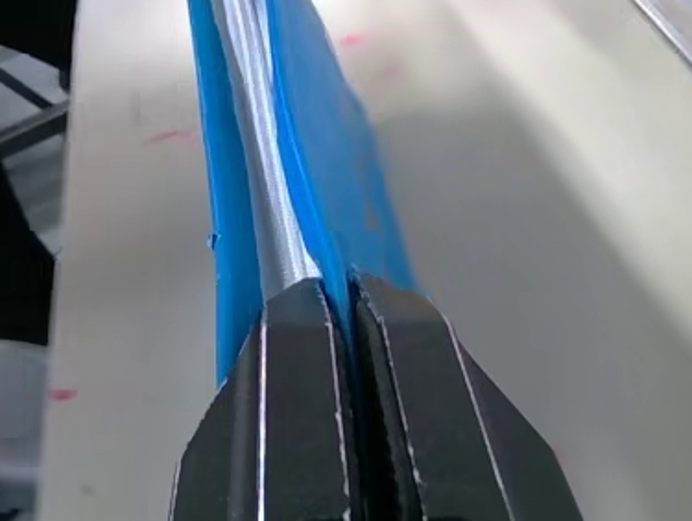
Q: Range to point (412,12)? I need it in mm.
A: Roughly 274 millimeters from the viewpoint.
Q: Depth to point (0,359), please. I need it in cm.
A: Point (0,359) sits about 39.1 centimeters away.
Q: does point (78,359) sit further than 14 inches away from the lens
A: nope
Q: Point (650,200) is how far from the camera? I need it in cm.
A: I'd say 18.7 centimeters.
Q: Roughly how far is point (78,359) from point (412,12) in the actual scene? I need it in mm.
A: approx 172 millimeters
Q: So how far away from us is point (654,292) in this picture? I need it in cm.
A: Looks like 17.2 centimeters.
